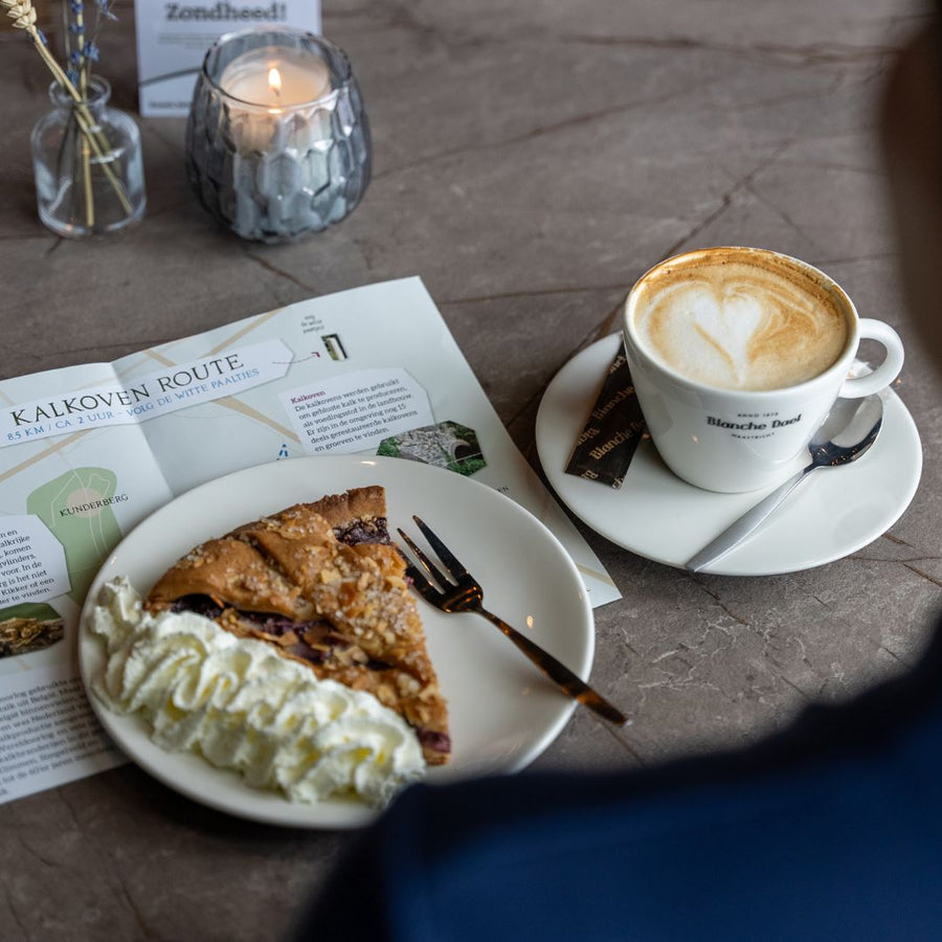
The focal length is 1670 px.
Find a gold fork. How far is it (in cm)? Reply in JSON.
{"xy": [472, 602], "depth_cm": 67.0}
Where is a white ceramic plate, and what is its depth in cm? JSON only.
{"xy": [456, 644], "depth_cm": 66.0}
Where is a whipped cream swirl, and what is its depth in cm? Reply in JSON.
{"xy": [248, 705], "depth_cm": 60.8}
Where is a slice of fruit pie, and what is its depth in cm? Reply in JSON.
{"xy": [320, 601], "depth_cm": 65.1}
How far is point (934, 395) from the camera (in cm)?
79.7
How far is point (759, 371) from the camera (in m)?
0.683
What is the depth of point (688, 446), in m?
0.701
